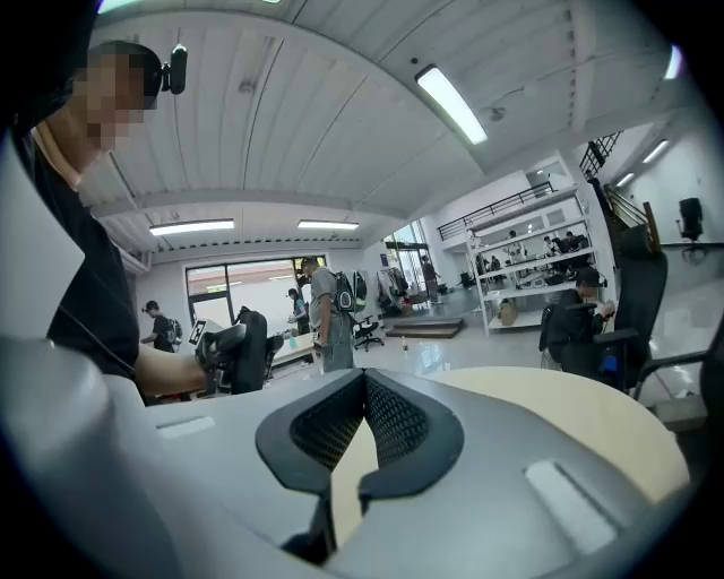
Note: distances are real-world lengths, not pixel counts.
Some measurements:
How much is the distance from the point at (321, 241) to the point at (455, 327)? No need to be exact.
3.9 m
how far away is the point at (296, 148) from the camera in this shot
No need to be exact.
1.5 m
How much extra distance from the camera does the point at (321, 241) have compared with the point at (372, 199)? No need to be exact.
1.5 m
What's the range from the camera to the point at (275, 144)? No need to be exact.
1.4 m
